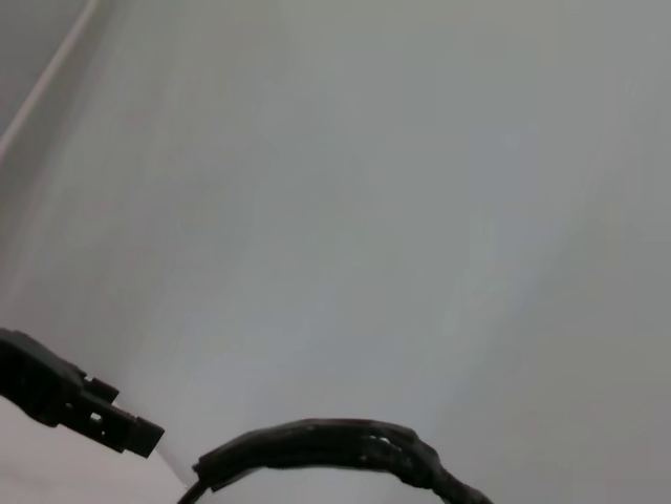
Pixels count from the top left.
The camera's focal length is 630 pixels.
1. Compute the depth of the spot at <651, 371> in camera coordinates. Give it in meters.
approx. 0.414 metres
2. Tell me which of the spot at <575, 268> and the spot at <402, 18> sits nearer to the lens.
the spot at <575, 268>
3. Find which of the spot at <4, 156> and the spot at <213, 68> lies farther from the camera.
the spot at <4, 156>
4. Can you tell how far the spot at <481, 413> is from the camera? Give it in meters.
approx. 0.469 metres
